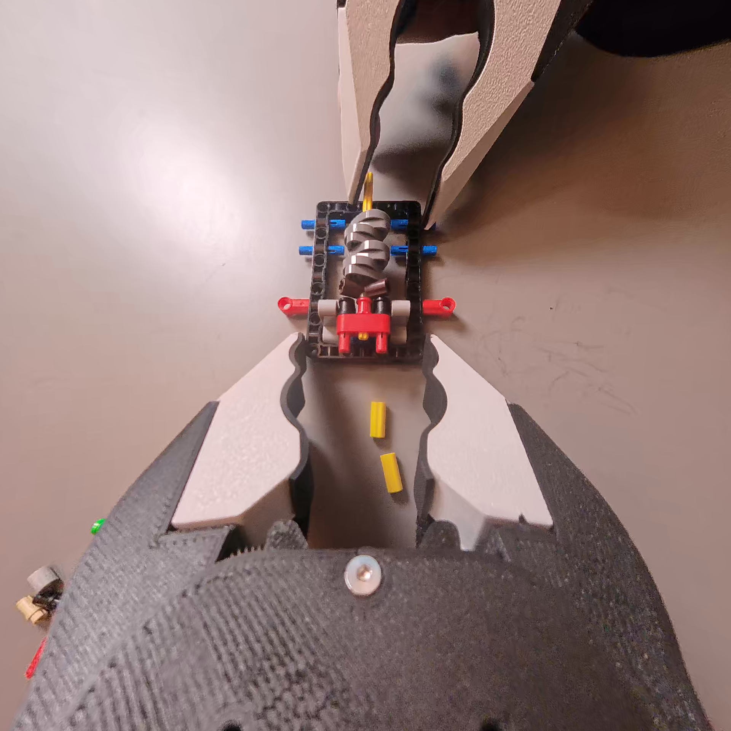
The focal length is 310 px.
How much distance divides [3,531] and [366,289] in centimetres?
20.3

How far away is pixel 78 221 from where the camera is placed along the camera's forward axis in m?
0.18

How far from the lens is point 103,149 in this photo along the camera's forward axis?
188 millimetres

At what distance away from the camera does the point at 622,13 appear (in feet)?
0.59

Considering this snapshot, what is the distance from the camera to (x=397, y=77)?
7.55 inches

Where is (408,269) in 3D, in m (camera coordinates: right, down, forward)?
(0.022, -0.049, 0.156)

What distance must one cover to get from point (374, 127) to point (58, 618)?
176 mm

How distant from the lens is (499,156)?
177 mm

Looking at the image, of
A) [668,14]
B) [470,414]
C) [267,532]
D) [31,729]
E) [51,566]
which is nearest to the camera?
[31,729]

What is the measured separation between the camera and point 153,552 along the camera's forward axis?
5.6cm

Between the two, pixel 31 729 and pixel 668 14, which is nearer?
pixel 31 729

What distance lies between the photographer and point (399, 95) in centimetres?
18.9

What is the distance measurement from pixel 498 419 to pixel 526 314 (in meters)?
0.09

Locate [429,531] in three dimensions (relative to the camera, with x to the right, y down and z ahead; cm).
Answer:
(1.3, 3.3, 6.0)

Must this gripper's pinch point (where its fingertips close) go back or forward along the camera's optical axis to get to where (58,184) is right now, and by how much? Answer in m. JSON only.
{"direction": "forward", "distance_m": 0.031}

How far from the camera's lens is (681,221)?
16.4 cm

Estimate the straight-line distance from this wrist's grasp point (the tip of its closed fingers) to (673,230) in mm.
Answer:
174

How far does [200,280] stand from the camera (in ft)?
0.55

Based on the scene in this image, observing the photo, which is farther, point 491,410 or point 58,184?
point 58,184

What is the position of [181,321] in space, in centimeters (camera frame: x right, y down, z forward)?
(-9.8, -2.4, 16.3)

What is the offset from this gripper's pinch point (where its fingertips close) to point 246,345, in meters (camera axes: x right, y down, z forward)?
(-0.062, 0.004, 0.007)

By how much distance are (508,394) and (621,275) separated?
0.09 m

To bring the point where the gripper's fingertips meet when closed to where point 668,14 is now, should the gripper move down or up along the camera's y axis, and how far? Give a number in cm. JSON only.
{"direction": "up", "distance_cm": 18.9}

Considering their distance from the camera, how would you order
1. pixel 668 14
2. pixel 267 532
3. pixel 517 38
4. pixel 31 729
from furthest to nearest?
pixel 668 14, pixel 517 38, pixel 267 532, pixel 31 729

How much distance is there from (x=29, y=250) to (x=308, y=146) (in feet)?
0.56

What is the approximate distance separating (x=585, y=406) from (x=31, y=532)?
0.876ft

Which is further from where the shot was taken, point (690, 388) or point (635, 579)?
point (690, 388)
